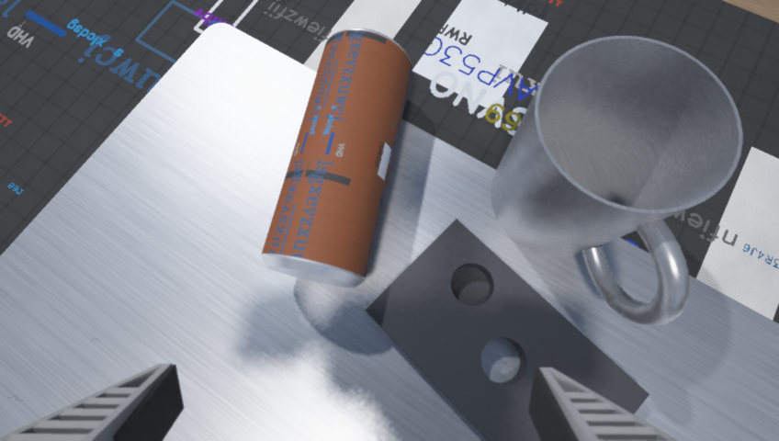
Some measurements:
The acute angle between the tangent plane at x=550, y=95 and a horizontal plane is 89°.
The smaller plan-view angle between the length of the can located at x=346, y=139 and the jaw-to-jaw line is 79°.
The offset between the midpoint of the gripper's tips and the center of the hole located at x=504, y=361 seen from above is 6.4 cm.
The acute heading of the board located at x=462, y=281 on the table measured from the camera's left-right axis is 45°.
